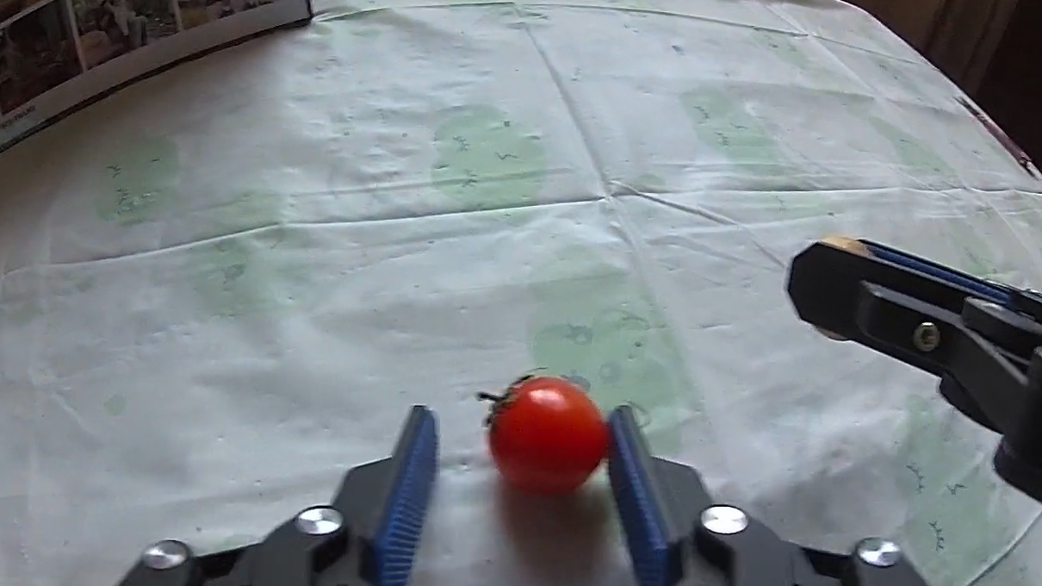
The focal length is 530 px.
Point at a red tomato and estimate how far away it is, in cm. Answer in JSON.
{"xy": [548, 438], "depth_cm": 10.9}
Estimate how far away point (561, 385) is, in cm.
11.7
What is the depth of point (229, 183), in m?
0.18
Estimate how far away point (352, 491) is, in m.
0.09
